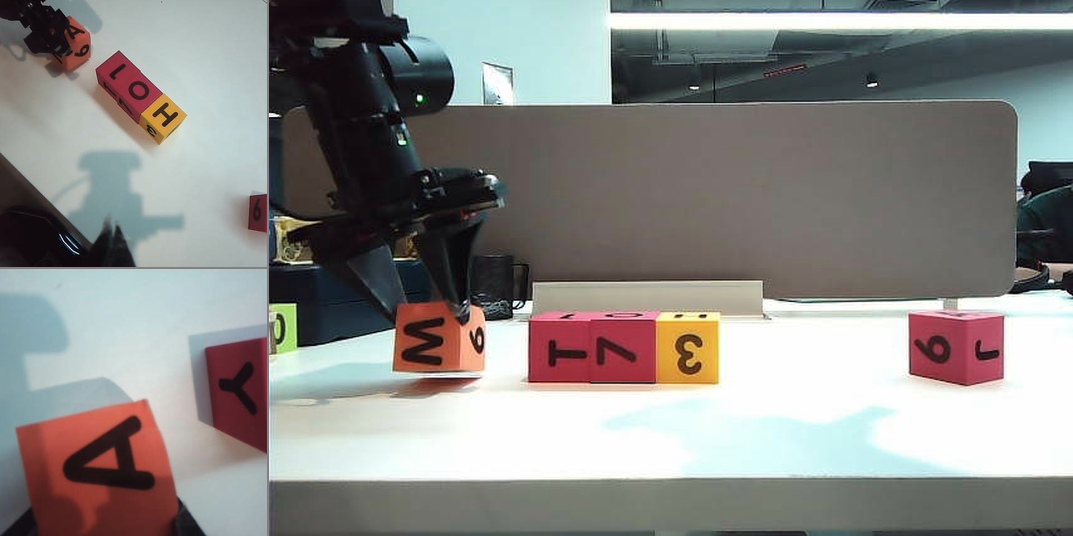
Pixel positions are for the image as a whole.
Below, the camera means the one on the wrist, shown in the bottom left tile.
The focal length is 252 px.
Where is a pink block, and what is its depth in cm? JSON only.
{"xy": [261, 394], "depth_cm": 10.7}
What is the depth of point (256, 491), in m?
0.166
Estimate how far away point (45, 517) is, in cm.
8.3
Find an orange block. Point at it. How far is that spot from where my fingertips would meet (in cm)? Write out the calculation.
Where the fingertips would meet: pixel (110, 504), depth ≈ 9.5 cm
Orange block: pixel (98, 474), depth ≈ 8.8 cm
Ahead = object depth − fingertip depth = 8.8 − 9.5 = -0.7 cm
Right of the fingertips ≈ -0.3 cm
Down from the fingertips ≈ -1.3 cm
Straight-line distance = √(ahead² + right² + down²) = √((-0.7)² + (-0.3)² + (-1.3)²) = 1.5 cm
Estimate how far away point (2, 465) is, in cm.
13.8
